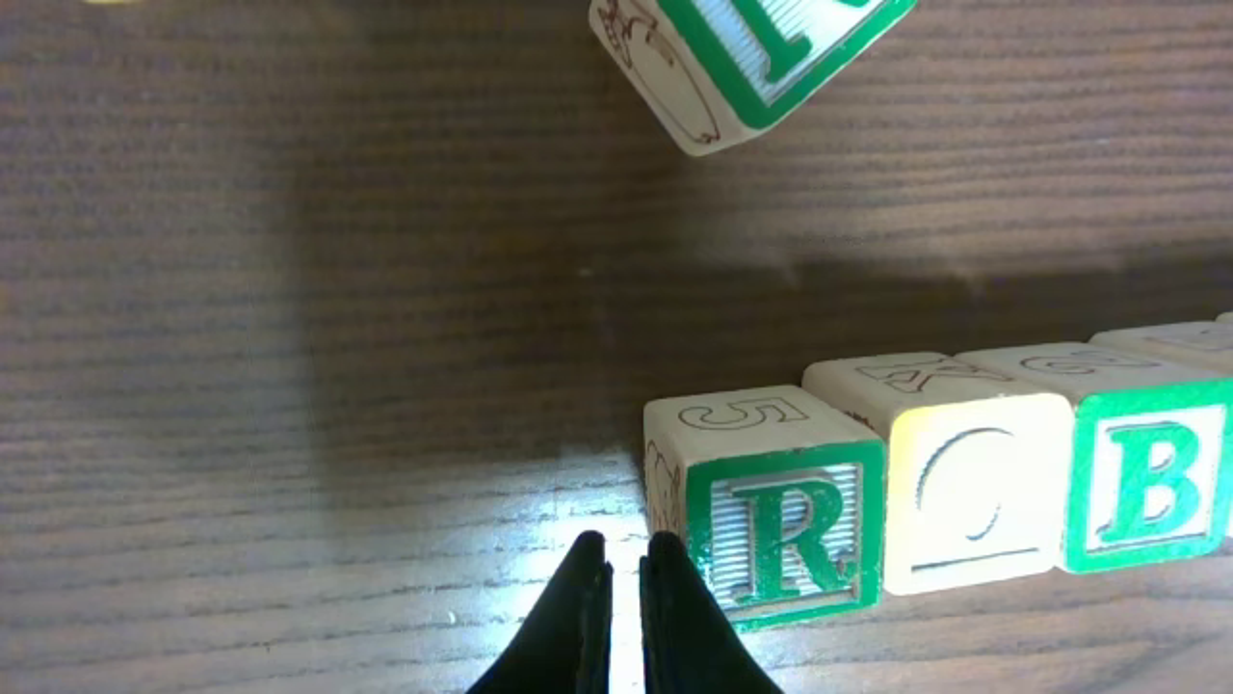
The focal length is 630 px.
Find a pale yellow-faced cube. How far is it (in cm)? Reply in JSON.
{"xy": [973, 427], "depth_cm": 9.0}
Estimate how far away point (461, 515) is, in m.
0.112
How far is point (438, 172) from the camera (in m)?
0.101
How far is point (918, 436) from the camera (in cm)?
8.9
